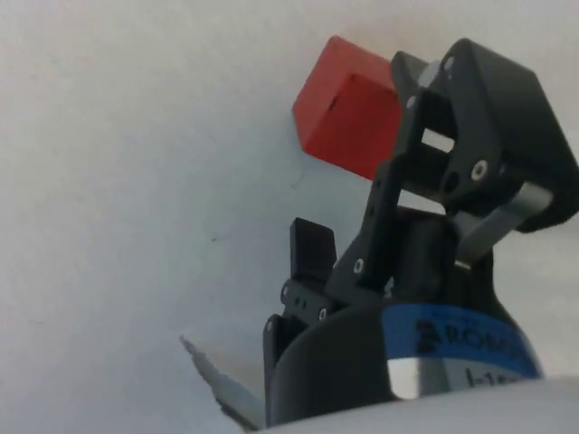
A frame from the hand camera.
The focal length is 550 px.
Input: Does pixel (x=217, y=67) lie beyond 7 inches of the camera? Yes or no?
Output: yes
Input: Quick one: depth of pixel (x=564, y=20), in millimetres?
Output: Roughly 299 millimetres from the viewpoint.
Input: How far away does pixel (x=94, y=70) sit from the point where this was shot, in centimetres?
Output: About 29.3 centimetres from the camera.
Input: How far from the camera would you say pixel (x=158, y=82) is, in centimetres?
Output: It's 30.0 centimetres away.
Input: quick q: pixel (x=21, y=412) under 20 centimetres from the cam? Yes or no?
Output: no
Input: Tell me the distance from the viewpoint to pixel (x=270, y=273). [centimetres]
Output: 39.4 centimetres or so.
